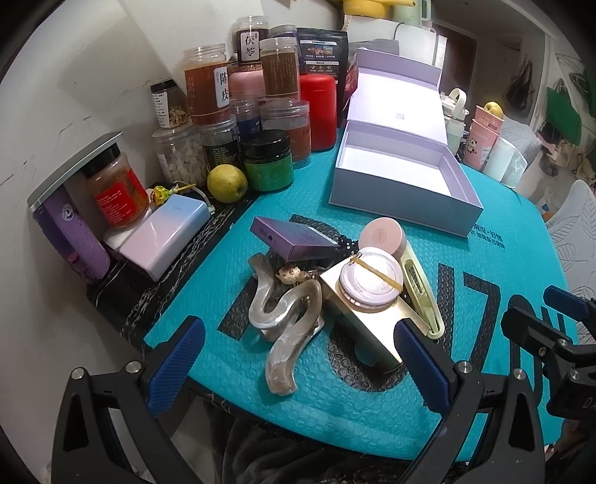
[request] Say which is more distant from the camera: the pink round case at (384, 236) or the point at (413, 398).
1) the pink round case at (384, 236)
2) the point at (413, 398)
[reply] 1) the pink round case at (384, 236)
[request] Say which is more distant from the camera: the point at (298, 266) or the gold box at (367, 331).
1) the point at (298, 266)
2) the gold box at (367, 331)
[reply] 1) the point at (298, 266)
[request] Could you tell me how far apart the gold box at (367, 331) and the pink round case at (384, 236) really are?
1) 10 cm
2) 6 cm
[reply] 1) 10 cm
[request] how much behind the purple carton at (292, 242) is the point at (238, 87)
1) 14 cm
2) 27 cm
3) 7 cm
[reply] 1) 14 cm
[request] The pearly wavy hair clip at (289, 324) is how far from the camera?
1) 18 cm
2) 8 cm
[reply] 1) 18 cm
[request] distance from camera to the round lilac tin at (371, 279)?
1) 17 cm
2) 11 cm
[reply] 1) 17 cm
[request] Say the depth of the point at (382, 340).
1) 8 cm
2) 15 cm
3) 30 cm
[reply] 2) 15 cm
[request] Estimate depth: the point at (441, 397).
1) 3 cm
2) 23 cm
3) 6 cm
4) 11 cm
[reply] 3) 6 cm
